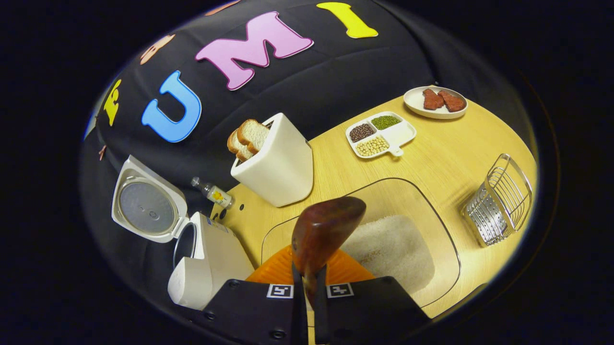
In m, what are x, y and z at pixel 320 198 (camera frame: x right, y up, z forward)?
(0.029, -0.056, 0.335)

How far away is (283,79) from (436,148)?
50.3 cm

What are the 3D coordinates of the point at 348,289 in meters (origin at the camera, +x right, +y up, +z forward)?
(0.021, -0.068, 0.057)

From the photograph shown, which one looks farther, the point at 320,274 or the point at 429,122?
the point at 429,122

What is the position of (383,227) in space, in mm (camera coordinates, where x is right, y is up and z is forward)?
(111, -85, 196)

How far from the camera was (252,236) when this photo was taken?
381 mm

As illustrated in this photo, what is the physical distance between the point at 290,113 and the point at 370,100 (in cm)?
31.8

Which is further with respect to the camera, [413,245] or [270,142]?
[270,142]

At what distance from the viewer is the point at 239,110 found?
472 mm

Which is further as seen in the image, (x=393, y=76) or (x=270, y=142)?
(x=393, y=76)

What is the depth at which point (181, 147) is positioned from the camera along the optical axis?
50.7cm

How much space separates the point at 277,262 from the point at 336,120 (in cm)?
57.3

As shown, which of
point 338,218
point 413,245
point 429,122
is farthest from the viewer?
point 429,122

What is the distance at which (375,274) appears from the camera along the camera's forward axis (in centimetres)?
15.2

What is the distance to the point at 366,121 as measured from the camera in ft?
1.293

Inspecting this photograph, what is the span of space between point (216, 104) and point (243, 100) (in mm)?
110

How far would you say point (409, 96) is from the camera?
333 mm

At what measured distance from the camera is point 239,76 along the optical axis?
1.256 feet

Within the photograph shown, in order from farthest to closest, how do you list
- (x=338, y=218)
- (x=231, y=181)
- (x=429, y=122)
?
(x=231, y=181), (x=429, y=122), (x=338, y=218)

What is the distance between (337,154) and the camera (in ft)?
1.304

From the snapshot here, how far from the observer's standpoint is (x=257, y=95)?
0.446 m

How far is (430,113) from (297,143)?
35.3 centimetres

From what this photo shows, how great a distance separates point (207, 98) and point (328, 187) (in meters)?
0.549
